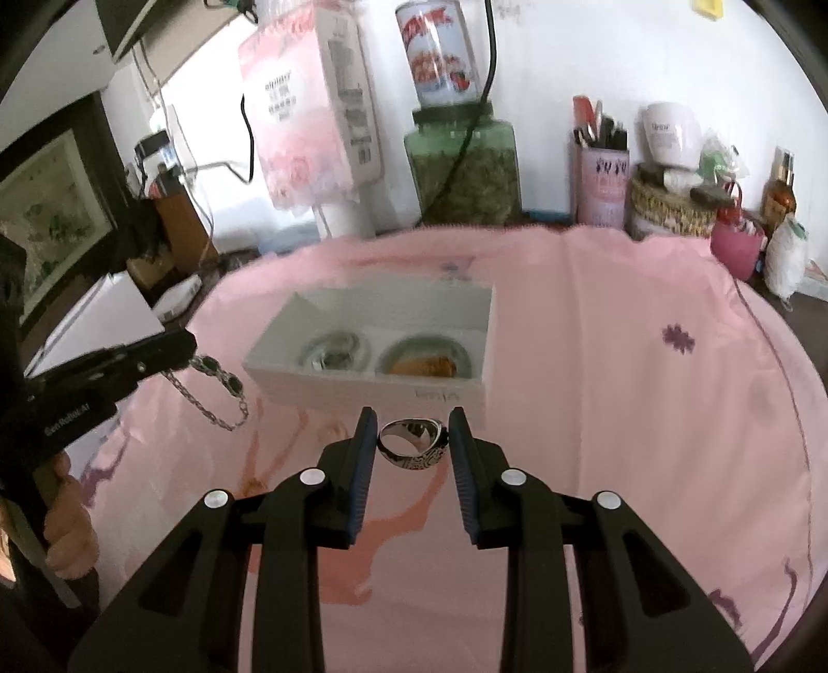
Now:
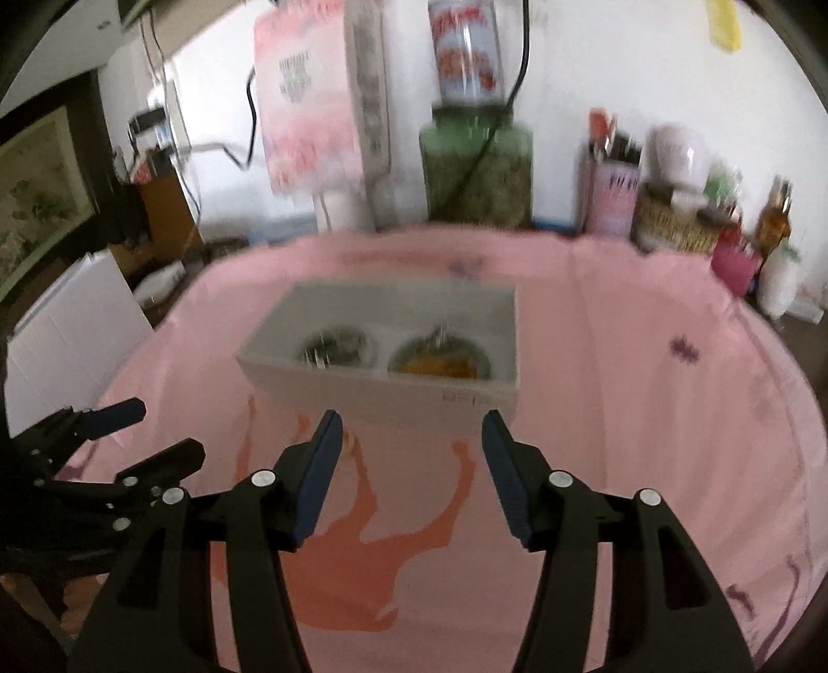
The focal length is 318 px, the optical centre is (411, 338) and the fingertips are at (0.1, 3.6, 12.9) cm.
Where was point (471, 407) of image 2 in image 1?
[443, 404]
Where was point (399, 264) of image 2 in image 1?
[392, 267]
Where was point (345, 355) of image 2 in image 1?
[339, 358]
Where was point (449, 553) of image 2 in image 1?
[425, 537]
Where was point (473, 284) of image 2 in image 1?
[451, 284]
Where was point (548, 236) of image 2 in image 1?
[536, 229]
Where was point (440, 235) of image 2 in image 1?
[429, 236]
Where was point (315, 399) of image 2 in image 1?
[314, 400]
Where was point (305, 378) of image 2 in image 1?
[304, 381]
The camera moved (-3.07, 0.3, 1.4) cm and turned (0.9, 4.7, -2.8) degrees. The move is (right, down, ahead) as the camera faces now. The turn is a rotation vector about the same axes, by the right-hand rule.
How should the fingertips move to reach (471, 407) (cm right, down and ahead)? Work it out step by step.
In image 1: (443, 404)
Lens distortion: small
Without the rotation = (443, 404) rotated by (-0.9, -4.7, 2.8) degrees = (414, 410)
Shift in x = 414 - 471 = -57 px
Pixels from centre = 414 - 411 = 3 px
Depth = (focal length · move right - pixels from centre · move ahead) / shift = (318 · (-3.07) - 3 · 1.4) / (-57) = (-976.26 - 4.2) / (-57) = -980.46 / (-57) = 17.2 cm
Right of the camera ≈ 3.4 cm
Down from the camera ≈ 3.8 cm
Offset = (right, down, depth) - fingertips = (3.4, 3.8, 17.2) - (0.1, 3.6, 12.9) = (3.3, 0.2, 4.3) cm
Is that point where the fingertips would close? no
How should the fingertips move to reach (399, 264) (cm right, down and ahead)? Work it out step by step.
In image 1: (392, 267)
Lens distortion: small
Without the rotation = (392, 267) rotated by (-0.9, -4.7, 2.8) degrees = (369, 270)
Shift in x = 369 - 399 = -30 px
Pixels from centre = 369 - 411 = -42 px
Depth = (focal length · move right - pixels from centre · move ahead) / shift = (318 · (-3.07) - (-42) · 1.4) / (-30) = (-976.26 - (-58.8)) / (-30) = -917.46 / (-30) = 30.6 cm
Right of the camera ≈ -1.1 cm
Down from the camera ≈ -7.3 cm
Offset = (right, down, depth) - fingertips = (-1.1, -7.3, 30.6) - (0.1, 3.6, 12.9) = (-1.2, -10.9, 17.7) cm
Is that point where the fingertips would close? no
